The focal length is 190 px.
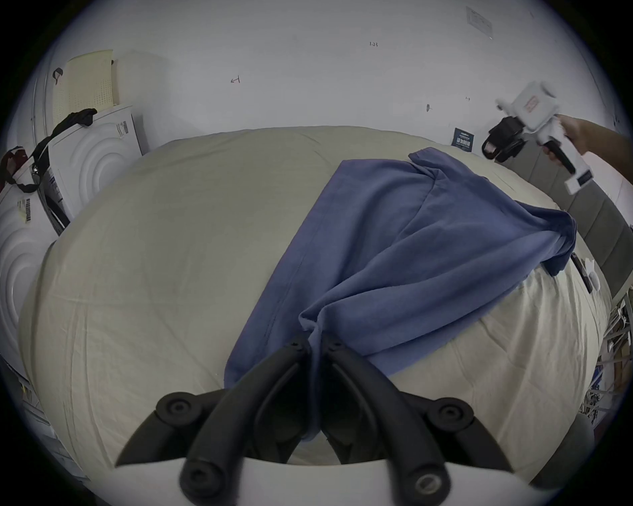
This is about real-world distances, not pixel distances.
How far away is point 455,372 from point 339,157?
0.39 metres

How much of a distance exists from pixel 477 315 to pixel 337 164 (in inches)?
12.54

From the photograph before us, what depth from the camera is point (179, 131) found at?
72.4 cm

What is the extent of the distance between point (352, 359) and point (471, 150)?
144.0 cm

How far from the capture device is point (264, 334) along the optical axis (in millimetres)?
118

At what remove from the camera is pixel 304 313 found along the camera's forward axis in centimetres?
12.1

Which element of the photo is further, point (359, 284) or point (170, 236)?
point (170, 236)

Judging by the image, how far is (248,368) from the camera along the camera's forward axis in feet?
0.33

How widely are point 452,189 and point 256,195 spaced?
0.29 metres

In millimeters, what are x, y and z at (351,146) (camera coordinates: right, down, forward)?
(92, -280, 440)

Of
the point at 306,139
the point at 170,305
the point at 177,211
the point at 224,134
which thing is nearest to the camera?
the point at 170,305

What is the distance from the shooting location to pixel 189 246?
0.571 feet

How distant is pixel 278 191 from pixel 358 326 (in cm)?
20.4

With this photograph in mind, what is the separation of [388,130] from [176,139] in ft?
3.76

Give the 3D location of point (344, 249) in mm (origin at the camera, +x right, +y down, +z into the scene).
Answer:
(25, -3, 165)

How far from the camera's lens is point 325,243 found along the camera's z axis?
6.83 inches

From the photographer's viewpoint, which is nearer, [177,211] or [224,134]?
[177,211]

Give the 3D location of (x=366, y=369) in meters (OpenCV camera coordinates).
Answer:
(0.021, 0.049, 0.068)

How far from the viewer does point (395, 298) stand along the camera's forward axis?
4.93 inches

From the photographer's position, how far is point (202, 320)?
0.398 feet

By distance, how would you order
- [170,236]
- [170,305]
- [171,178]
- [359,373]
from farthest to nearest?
[171,178]
[170,236]
[170,305]
[359,373]

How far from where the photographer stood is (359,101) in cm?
71.3
